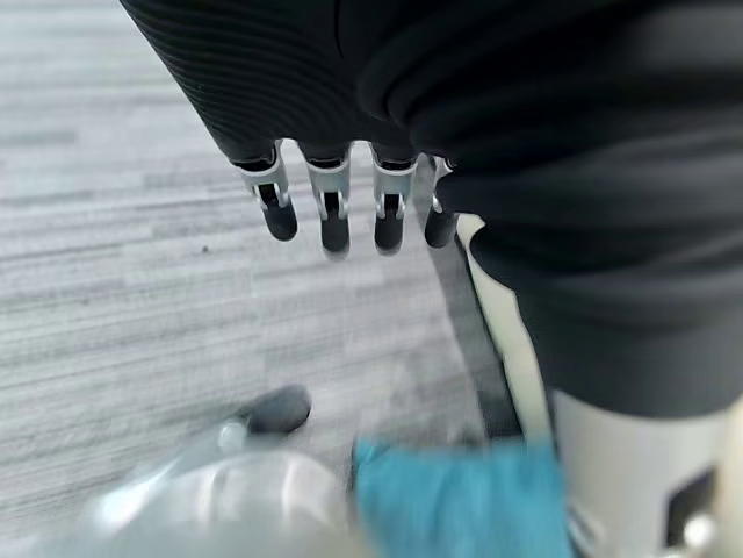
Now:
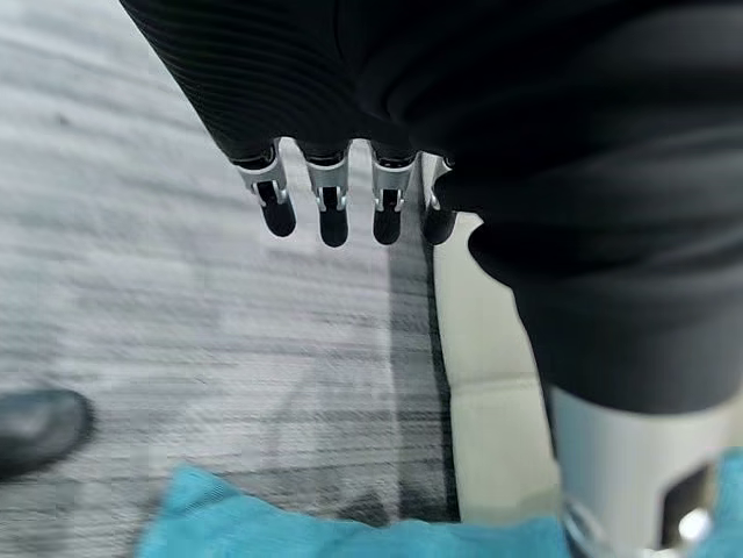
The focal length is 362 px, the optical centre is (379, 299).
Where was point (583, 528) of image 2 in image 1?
on the gripper
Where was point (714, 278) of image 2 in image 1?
on the gripper
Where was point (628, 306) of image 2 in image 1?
on the gripper
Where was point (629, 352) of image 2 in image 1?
on the gripper
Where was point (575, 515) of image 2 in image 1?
on the gripper
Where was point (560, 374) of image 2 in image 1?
on the gripper
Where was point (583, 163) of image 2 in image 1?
on the gripper
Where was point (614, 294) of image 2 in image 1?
on the gripper
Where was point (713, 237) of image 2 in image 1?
on the gripper
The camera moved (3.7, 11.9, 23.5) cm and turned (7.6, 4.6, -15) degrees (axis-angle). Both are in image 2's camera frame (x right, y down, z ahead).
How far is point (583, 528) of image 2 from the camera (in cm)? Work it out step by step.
In image 1: it moves with the camera, so can't triangulate
Depth by eye ≈ 7.0 cm
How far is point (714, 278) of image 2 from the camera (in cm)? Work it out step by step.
In image 1: it moves with the camera, so can't triangulate
Depth by eye ≈ 4.7 cm
